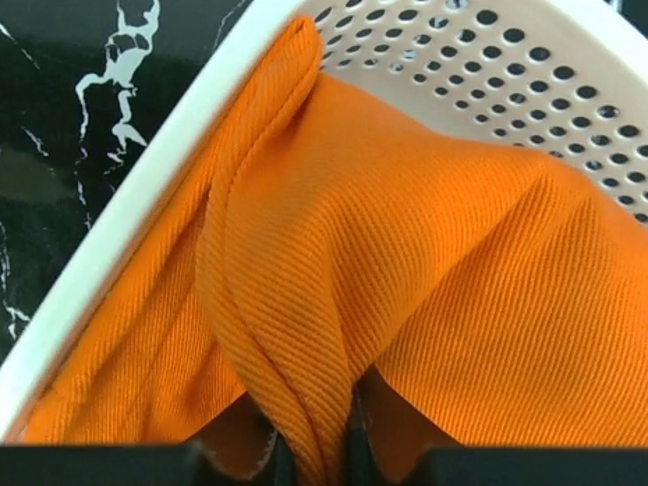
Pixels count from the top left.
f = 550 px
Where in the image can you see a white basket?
(546, 66)

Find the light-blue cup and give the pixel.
no light-blue cup visible

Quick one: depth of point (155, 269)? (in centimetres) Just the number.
14.8

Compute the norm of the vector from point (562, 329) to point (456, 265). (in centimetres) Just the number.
3.5

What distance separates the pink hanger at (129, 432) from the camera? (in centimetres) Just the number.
not in frame

